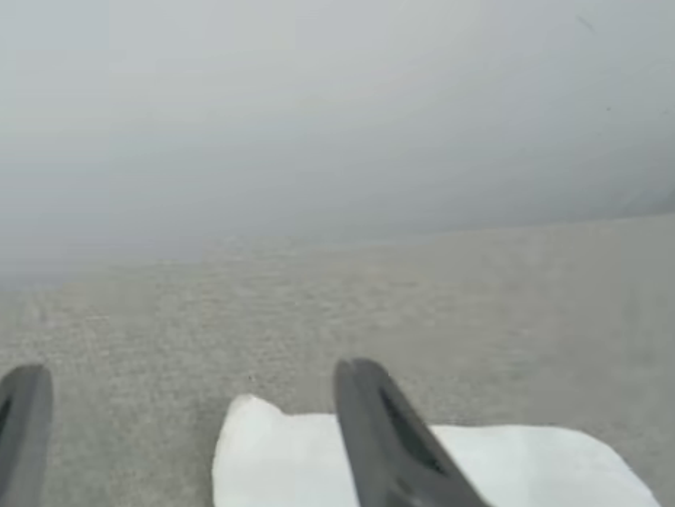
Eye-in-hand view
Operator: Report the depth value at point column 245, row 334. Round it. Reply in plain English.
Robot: Estimated at 28 centimeters.
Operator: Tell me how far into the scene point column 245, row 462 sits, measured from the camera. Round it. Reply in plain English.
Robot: Its depth is about 24 centimeters.
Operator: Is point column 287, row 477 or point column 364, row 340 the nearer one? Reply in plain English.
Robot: The nearer one is point column 287, row 477.
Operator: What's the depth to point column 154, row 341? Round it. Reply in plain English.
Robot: The camera is 26 centimeters from point column 154, row 341.
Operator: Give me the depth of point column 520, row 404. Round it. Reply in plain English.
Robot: Depth: 31 centimeters.
